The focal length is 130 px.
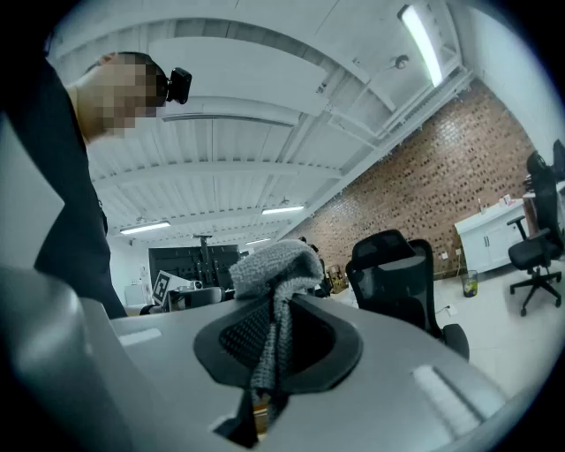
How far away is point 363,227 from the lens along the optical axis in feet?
9.272

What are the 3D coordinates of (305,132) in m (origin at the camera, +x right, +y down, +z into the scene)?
(0.353, -1.444, 1.847)

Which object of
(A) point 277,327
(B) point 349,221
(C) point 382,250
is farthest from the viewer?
(B) point 349,221

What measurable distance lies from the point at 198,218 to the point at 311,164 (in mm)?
2949

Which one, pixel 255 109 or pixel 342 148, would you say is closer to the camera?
pixel 255 109

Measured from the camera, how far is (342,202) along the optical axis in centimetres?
331.3

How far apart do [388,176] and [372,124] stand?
1.035m

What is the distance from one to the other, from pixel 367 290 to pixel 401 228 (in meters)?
2.224

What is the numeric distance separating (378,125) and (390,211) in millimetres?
1623

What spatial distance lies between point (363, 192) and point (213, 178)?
3105 millimetres

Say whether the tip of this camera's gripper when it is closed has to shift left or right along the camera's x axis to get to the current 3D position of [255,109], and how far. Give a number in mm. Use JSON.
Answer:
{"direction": "left", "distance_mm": 274}

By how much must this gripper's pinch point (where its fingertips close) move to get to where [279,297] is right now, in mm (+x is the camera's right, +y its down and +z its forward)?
(4, 6, -7)

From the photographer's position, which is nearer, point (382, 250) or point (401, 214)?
point (382, 250)

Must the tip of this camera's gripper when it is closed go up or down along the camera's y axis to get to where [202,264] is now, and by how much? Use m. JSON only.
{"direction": "down", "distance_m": 0.417}

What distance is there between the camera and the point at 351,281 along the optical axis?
78.4 cm

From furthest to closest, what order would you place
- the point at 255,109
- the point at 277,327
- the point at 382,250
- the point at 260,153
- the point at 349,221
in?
the point at 349,221
the point at 260,153
the point at 255,109
the point at 382,250
the point at 277,327

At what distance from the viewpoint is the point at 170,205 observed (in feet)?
7.643

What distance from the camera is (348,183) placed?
9.797 feet

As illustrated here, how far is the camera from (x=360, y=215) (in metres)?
2.866

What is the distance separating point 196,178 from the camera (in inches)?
78.20

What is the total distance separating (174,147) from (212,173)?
668 millimetres

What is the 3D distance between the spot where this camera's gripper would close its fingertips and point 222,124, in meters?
1.943

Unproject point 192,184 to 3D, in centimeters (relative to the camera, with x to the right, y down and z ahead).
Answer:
(-163.2, -71.4, 207.5)

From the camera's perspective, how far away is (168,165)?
1536 millimetres

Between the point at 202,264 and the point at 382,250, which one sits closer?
the point at 382,250

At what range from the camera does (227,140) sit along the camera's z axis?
1.597m

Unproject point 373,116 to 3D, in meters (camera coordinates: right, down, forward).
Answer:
(1.481, -1.768, 1.586)
